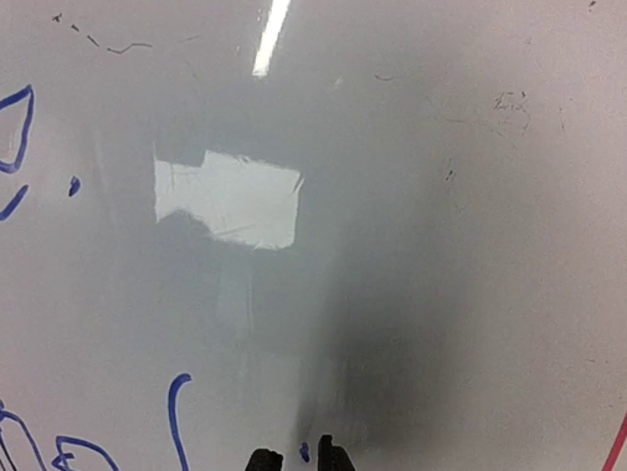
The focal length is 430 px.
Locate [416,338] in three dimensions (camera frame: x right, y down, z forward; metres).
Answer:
(0.035, 0.034, 0.138)

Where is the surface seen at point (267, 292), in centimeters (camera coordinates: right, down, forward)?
(-1.5, 1.9, 13.7)

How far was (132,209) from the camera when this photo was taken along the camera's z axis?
5.28 inches

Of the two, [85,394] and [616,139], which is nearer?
[616,139]

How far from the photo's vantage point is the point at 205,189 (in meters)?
0.132

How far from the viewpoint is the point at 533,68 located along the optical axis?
0.120 m

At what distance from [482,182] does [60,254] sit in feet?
0.487

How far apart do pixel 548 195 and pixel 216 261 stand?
0.112 m

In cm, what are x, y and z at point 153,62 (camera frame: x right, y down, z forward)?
(-5.1, -5.7, 12.5)

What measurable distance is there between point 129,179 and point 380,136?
0.082 meters

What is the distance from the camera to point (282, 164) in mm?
130

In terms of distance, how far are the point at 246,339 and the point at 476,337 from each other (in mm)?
79

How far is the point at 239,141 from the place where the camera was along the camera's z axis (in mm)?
129

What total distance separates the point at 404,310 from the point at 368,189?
0.135ft

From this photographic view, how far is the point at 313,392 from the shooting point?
0.144 meters

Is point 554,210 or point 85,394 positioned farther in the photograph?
point 85,394

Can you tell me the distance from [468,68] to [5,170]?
0.552 ft

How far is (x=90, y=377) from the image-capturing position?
14.7 centimetres

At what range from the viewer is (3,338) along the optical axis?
14.6 cm

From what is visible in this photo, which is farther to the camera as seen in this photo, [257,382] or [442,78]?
[257,382]

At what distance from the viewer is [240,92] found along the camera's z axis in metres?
0.126
